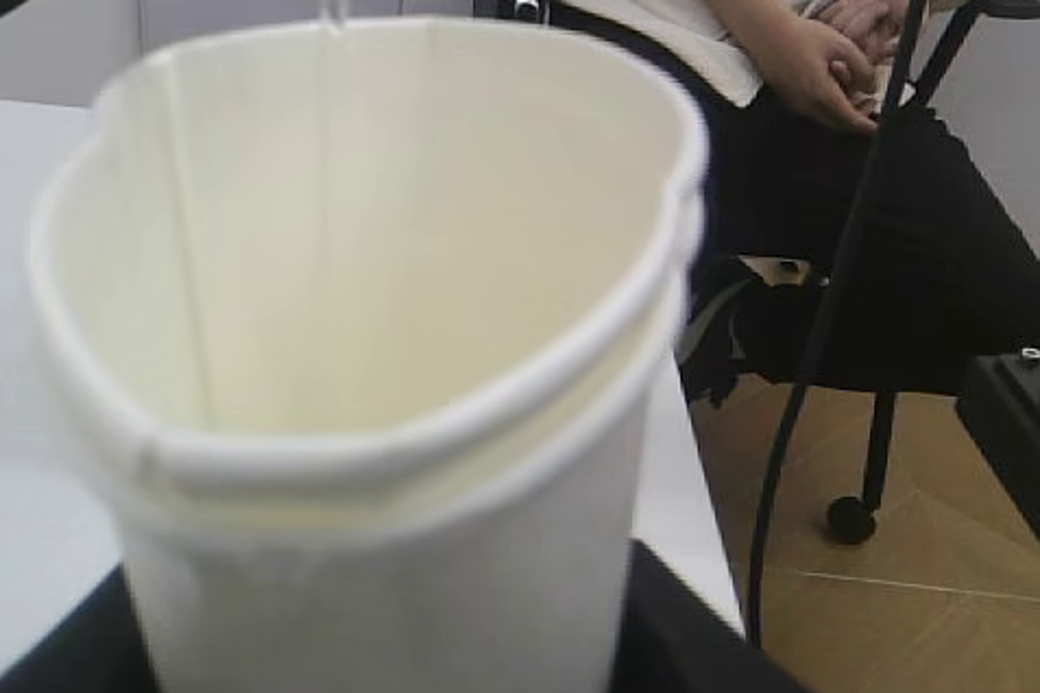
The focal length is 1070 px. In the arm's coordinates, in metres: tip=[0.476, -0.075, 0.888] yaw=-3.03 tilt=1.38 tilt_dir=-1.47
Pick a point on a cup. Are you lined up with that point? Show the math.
Cup: at (380, 504)
Spot straight below the gripper: below the picture
Error right in the picture ≈ -0.004 m
Error up in the picture ≈ -0.031 m, ignoring height (the point only appears above the landing spot because of the viewpoint)
Picture right, in the arm's axes = (cos(yaw), sin(yaw)) = (cos(-3.03), sin(-3.03)) = (-0.994, -0.111)
Picture up, in the arm's axes = (-sin(yaw), cos(yaw)) = (0.111, -0.994)
Move = error right · picture right + error up · picture up = -0.004 · (-0.994, -0.111) + (-0.031) · (0.111, -0.994) = (0.001, 0.031) m
Target = tip + move = (0.476, -0.075) + (0.001, 0.031) = (0.477, -0.044) m
Distance to move = √(0.001² + 0.031²) = 0.031 m
Lined up (within 0.02 m)? 0.031 ≥ 0.02, so no
